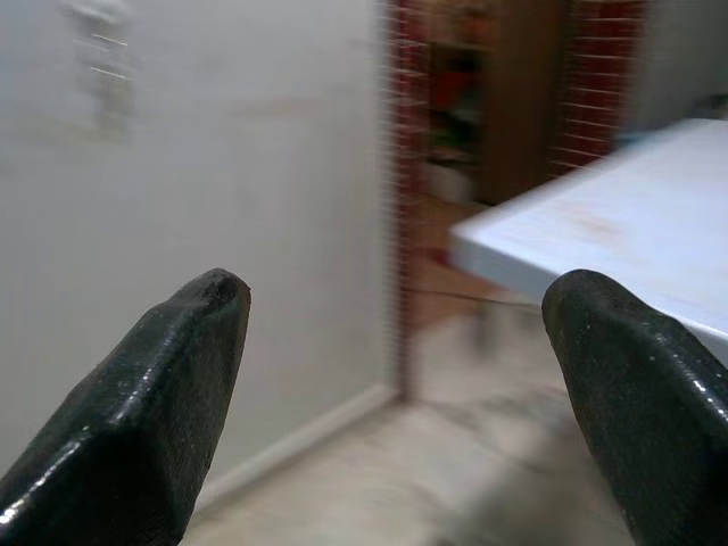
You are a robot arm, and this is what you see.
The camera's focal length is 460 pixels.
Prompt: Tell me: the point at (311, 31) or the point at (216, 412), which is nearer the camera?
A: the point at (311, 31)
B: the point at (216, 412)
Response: B

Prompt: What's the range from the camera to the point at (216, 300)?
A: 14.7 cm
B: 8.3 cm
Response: B

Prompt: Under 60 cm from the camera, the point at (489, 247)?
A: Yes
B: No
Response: A

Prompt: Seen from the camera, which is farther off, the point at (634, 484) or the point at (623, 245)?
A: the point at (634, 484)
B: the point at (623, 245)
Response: B

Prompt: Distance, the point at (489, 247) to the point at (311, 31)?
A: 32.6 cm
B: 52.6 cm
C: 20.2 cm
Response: B

